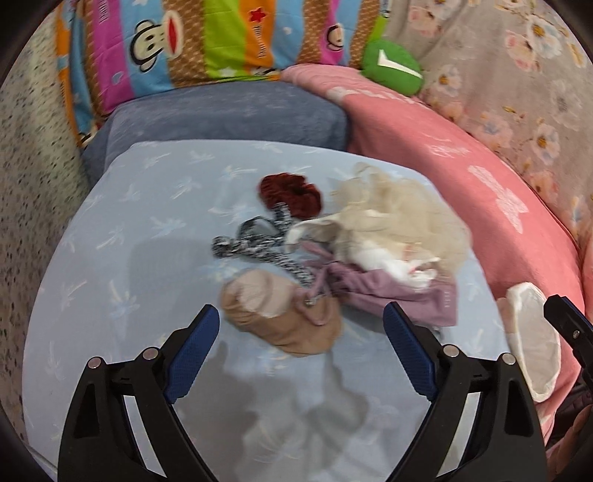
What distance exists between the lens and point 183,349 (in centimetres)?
7.3

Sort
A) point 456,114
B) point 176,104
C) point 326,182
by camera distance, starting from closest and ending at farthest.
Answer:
point 326,182
point 176,104
point 456,114

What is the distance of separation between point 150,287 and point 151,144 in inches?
12.97

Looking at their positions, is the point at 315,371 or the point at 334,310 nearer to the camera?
the point at 315,371

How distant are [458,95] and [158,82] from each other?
50.71 inches

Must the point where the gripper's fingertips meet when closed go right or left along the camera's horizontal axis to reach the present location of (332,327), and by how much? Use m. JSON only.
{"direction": "right", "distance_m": 0.028}

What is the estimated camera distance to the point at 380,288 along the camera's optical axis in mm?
182

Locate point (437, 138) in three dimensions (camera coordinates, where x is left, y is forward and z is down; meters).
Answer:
(-0.397, 0.531, -0.303)

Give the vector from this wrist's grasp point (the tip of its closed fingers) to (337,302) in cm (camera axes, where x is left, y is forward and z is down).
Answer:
(-3.5, 8.2, 2.3)

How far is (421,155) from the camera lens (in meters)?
0.477

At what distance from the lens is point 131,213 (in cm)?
24.6

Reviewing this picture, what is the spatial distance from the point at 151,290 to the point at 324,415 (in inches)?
7.93

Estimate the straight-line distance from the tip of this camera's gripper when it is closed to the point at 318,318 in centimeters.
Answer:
7.3

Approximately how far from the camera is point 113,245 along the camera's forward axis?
0.210 meters

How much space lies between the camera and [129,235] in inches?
8.83

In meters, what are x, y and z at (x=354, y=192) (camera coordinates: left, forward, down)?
(-0.052, 0.215, -0.048)

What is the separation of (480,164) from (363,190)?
2.050ft

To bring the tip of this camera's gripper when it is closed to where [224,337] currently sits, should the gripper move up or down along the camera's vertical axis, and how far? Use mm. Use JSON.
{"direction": "down", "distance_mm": 50}

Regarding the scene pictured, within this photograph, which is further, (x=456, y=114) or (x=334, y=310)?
(x=456, y=114)

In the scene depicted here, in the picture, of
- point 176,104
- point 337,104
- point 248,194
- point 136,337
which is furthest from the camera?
point 337,104

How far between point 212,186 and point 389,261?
0.248 metres

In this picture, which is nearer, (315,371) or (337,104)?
(315,371)

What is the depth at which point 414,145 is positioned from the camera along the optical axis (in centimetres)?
48.8

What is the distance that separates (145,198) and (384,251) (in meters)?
0.313

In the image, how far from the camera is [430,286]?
0.594ft

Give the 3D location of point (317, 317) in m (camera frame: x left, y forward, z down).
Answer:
(-0.014, 0.195, 0.067)

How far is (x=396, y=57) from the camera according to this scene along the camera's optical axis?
2.662 feet
